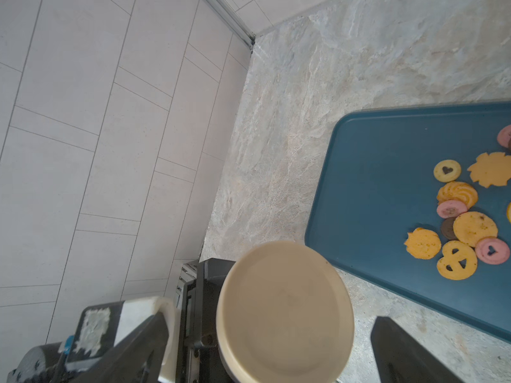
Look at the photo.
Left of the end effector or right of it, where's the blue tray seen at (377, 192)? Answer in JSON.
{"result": "right"}
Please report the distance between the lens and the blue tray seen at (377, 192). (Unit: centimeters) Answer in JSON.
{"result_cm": 37.3}
